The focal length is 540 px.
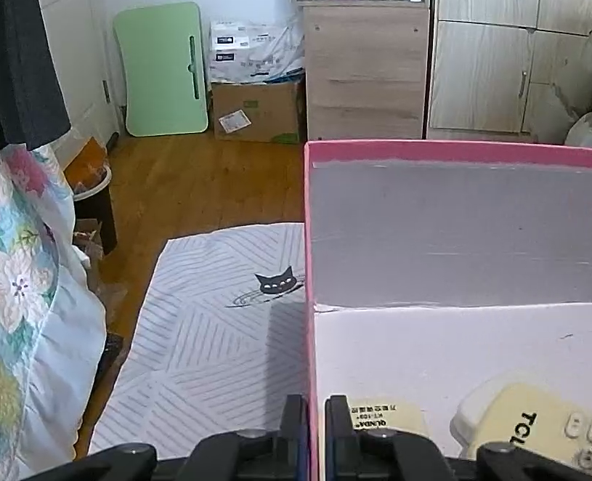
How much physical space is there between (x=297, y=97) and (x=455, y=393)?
1.910 m

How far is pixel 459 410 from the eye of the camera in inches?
9.74

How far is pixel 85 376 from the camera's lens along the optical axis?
1058mm

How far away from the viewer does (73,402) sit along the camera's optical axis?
101.6 cm

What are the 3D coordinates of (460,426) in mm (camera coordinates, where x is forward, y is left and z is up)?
(238, -78, -87)

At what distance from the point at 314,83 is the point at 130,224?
2.716 ft

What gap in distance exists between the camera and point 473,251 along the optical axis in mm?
297

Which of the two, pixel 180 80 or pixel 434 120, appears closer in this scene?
pixel 434 120

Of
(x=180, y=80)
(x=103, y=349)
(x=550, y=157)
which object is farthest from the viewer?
(x=180, y=80)

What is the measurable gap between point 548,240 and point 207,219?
153.4cm

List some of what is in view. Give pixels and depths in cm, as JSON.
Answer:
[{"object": "pink box", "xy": [480, 152], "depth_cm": 26.3}]

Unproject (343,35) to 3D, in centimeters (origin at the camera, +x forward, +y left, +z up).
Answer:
(183.2, -16.3, 73.0)

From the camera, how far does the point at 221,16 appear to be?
2086 millimetres

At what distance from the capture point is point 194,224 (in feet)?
5.714

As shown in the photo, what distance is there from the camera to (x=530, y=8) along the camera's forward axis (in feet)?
5.512

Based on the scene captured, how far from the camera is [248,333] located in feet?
1.015

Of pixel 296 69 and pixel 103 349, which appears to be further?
pixel 296 69

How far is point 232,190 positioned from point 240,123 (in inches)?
15.99
